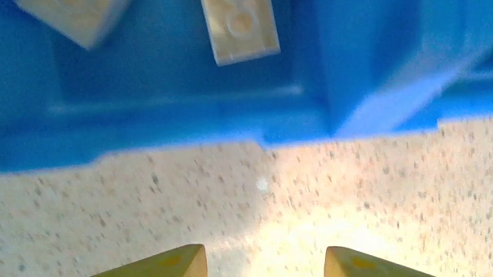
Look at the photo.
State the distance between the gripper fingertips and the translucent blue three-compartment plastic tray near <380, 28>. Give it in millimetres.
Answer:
76 millimetres.
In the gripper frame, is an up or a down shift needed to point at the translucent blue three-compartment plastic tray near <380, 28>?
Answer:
Up.
